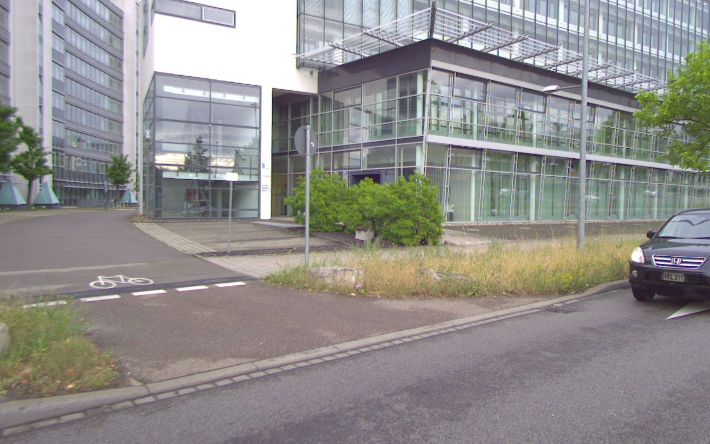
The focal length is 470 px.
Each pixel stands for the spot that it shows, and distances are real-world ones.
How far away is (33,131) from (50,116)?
4.16 metres

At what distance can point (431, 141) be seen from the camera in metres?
24.3

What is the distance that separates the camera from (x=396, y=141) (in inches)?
974

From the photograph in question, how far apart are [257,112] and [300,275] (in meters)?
21.7

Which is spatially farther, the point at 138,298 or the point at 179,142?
the point at 179,142

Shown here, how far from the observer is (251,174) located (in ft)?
92.3

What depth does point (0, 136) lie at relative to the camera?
39579 mm

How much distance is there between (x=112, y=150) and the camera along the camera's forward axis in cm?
8012

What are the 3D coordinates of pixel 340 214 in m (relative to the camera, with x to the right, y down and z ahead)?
(-0.54, -0.28, 18.55)

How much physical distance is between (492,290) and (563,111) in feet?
83.9

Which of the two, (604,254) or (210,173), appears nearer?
(604,254)

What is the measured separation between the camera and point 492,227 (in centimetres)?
2342

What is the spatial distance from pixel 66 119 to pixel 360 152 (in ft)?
182

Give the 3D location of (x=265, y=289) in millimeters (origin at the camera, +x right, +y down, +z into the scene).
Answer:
(-1534, 1119, 8237)

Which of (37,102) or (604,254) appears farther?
(37,102)

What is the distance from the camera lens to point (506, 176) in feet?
93.1

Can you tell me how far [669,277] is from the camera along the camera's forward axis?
24.9 feet

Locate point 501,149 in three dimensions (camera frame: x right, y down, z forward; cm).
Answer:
(842, -403, 2699)

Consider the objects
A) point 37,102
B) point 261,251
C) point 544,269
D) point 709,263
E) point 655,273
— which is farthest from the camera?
point 37,102

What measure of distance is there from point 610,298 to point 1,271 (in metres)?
11.5

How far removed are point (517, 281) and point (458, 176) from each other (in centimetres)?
1918

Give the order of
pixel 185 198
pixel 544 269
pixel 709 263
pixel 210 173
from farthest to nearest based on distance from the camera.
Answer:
pixel 185 198
pixel 210 173
pixel 544 269
pixel 709 263

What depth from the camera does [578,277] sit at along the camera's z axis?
9.54 metres
